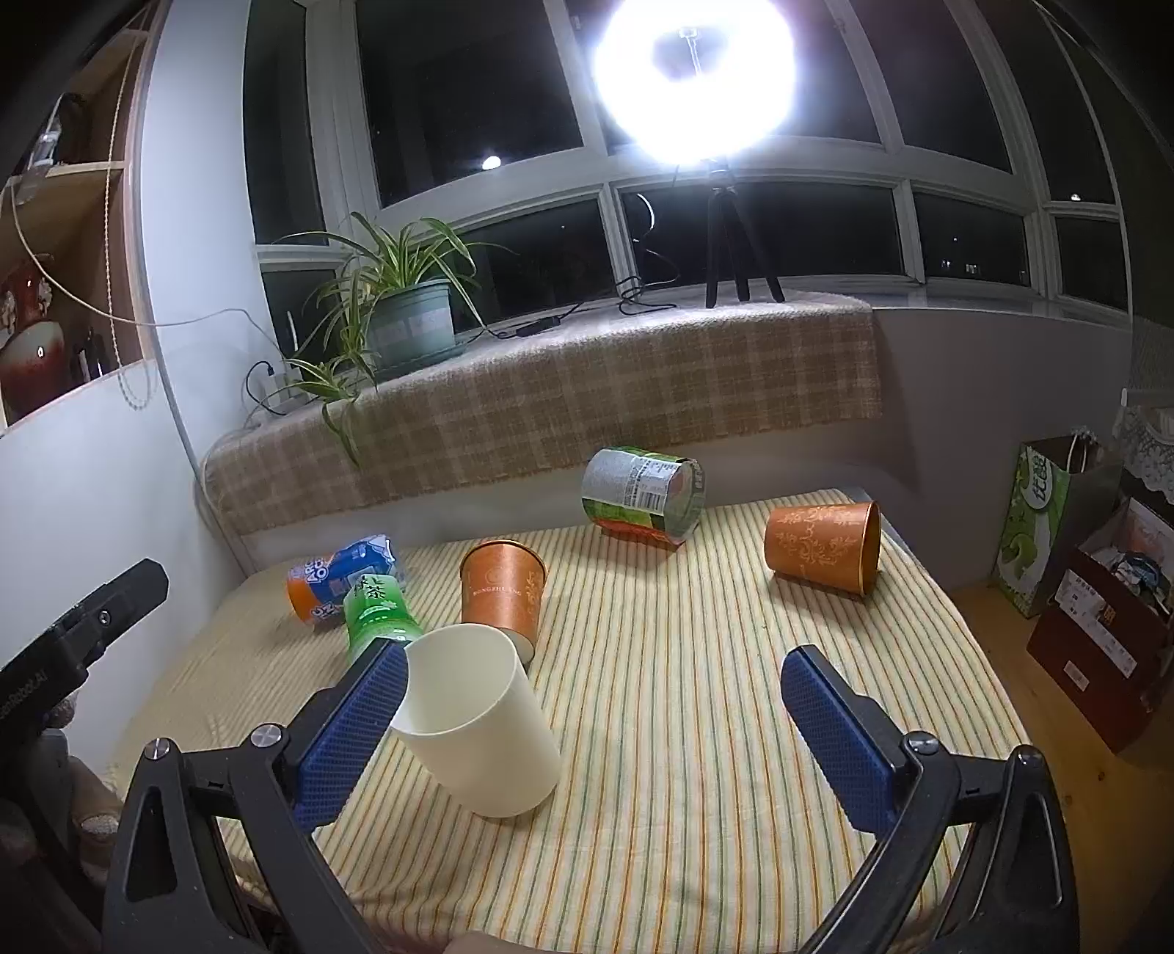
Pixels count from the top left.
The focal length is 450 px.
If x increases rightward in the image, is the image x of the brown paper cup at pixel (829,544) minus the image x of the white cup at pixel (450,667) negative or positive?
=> Positive.
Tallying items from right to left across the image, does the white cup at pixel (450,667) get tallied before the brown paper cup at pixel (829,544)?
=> No.
